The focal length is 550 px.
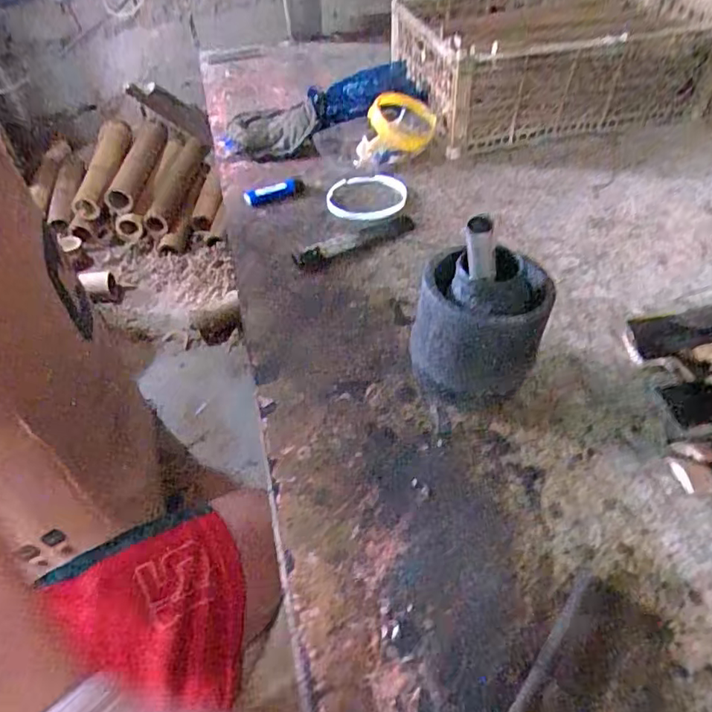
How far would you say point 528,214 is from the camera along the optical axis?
70.7 centimetres

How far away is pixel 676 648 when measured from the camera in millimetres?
348

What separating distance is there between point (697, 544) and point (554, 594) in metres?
0.113

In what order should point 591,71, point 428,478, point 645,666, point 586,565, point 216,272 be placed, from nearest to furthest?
1. point 645,666
2. point 586,565
3. point 428,478
4. point 591,71
5. point 216,272

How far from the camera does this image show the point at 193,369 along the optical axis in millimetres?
1256

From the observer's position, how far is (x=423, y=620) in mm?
363

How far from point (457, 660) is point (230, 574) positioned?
8.73 inches

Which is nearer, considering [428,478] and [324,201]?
[428,478]

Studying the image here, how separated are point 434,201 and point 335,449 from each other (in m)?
0.409

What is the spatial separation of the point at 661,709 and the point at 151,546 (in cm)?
39.2

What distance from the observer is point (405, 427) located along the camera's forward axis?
1.536 feet

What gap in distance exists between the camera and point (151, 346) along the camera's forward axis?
4.401 ft

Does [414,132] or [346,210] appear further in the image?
[414,132]

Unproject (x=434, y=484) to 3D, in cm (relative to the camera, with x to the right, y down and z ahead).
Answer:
(6.2, 10.2, 43.7)

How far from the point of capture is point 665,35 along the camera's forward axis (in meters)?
0.791

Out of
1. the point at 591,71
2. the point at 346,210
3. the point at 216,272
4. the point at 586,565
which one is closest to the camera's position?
the point at 586,565

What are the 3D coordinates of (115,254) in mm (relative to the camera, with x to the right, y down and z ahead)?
(-669, -281, 1537)

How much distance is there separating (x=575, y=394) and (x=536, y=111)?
0.501 m

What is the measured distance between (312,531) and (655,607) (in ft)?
0.771

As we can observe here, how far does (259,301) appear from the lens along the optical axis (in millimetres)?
604

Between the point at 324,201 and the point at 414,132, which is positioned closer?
the point at 324,201

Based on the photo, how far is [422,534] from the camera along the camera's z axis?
0.408m

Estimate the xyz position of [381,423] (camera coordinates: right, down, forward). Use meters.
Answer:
(0.021, 0.058, 0.473)
